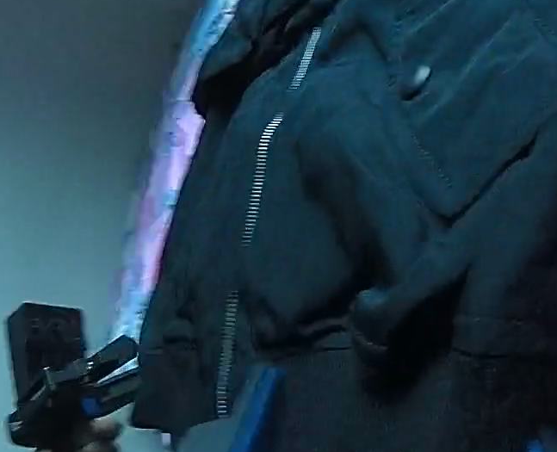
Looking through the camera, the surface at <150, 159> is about 1.2 meters away.
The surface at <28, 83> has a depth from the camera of 1.4 meters.
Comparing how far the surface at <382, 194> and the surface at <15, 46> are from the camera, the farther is the surface at <15, 46>.
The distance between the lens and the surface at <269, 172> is 0.3 meters.
